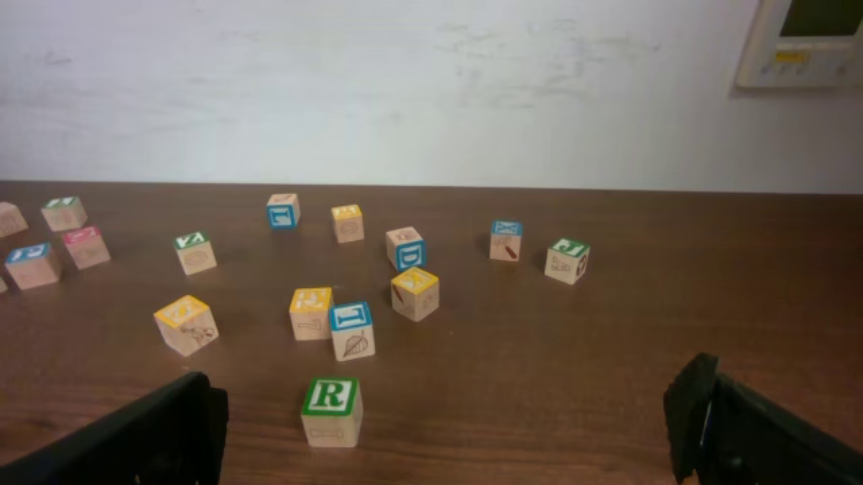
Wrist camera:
**Question:** Can the hand, opened 0.77 inches, get around the small cube @ <568, 251>? Return JSON.
**Answer:** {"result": false}

